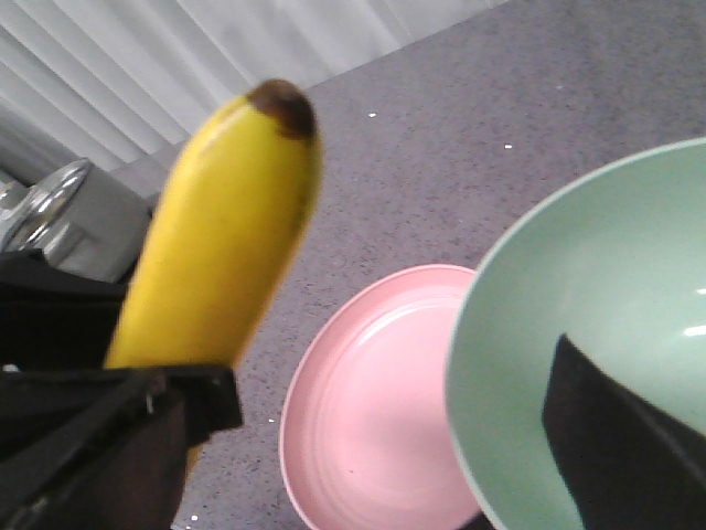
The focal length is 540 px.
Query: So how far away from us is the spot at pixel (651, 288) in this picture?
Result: 11.5in
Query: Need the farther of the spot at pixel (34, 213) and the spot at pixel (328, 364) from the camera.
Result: the spot at pixel (34, 213)
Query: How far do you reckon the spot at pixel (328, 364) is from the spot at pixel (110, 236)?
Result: 20.6in
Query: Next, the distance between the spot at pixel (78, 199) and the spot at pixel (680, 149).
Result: 30.0in
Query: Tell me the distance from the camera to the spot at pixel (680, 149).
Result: 9.9in
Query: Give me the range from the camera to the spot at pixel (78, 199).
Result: 31.0in
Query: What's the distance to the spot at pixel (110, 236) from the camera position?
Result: 32.1in
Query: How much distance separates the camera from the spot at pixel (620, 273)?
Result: 11.5in
